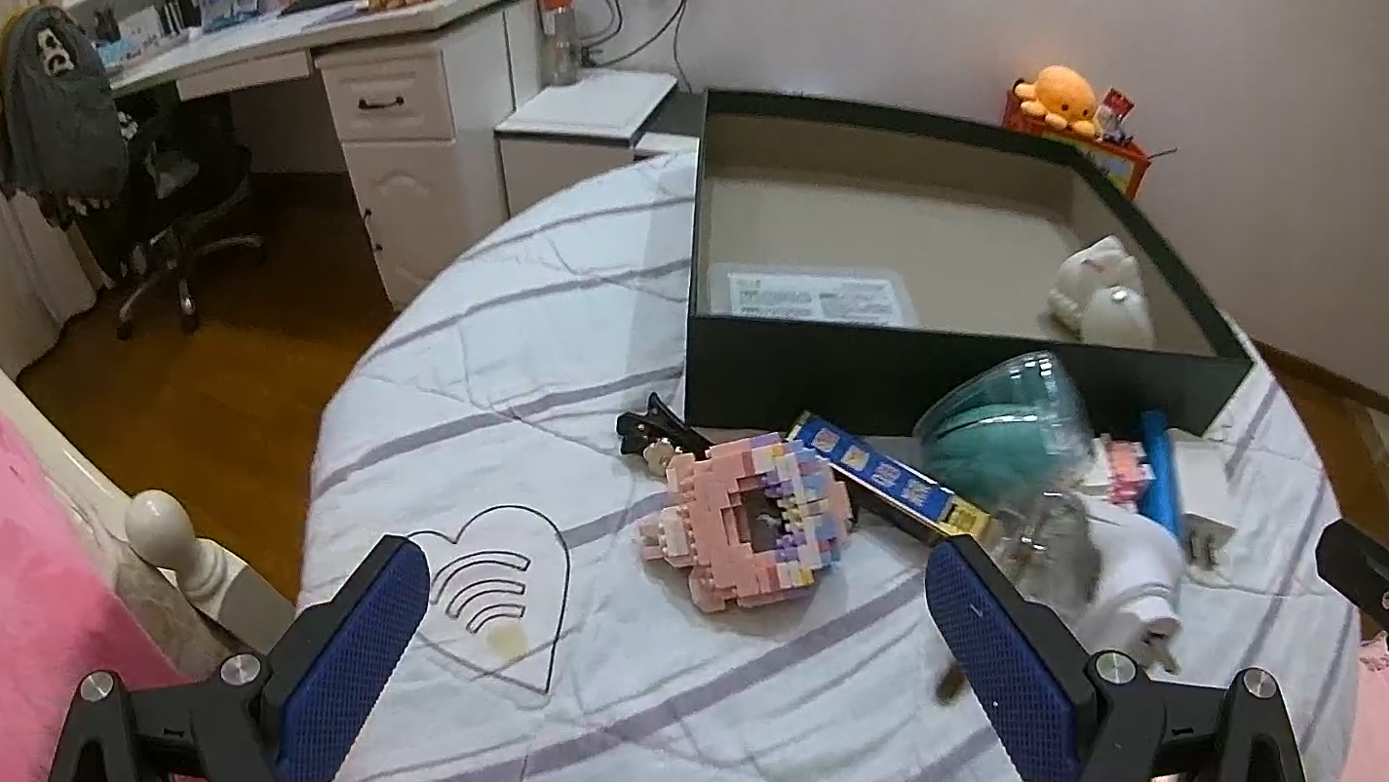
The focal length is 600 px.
I'm wondering whether the pink brick model is less wide than 4in. Return a boolean.
=> True
What's the camera's distance to the pink brick model, in inches? Just the number.
=> 6.9
